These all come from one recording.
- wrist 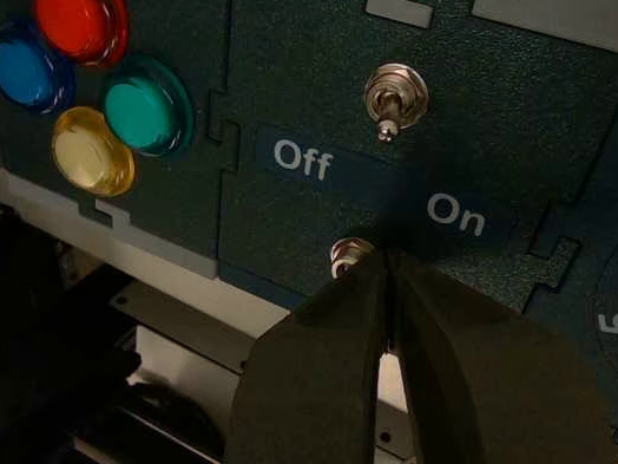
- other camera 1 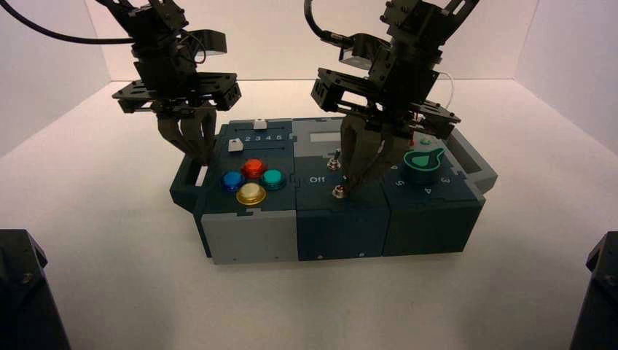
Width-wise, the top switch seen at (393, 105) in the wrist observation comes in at sixteen millimetres.
